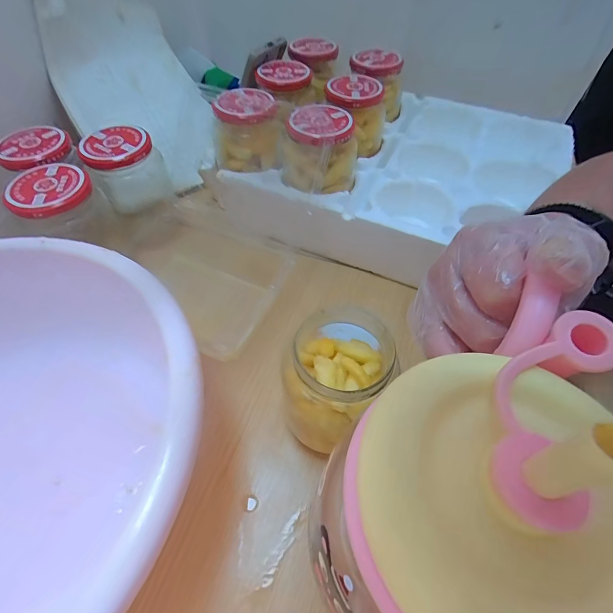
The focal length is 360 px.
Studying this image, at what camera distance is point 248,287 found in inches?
16.55

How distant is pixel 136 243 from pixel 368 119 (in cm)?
32.5

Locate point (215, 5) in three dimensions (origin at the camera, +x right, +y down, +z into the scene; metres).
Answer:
(-0.158, -0.519, 0.625)

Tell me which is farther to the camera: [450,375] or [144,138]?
[144,138]

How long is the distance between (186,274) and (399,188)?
27.1 cm

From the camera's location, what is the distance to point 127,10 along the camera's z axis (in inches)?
19.84

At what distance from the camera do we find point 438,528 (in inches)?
3.87

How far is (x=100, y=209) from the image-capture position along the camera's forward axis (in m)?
0.383

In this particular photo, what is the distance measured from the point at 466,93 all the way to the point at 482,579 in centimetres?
80.4

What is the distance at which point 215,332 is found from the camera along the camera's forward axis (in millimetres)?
403

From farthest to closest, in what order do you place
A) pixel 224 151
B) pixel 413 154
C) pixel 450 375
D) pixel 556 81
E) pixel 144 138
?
pixel 556 81
pixel 413 154
pixel 224 151
pixel 144 138
pixel 450 375

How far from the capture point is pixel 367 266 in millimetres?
428

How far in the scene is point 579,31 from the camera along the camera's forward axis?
623 millimetres

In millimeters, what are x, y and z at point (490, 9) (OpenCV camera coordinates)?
(226, -366, 446)

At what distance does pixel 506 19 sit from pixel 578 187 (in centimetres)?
35.7

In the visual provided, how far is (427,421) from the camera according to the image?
11.7 centimetres

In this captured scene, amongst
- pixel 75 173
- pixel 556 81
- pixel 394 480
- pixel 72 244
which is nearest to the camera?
pixel 394 480

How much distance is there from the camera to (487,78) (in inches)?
25.82

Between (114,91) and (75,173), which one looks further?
(114,91)

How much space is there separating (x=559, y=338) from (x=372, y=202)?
0.301 meters

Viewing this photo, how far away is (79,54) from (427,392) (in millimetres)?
565

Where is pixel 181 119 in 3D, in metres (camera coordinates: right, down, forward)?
(-0.177, -0.266, 0.515)

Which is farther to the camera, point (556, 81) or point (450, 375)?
point (556, 81)
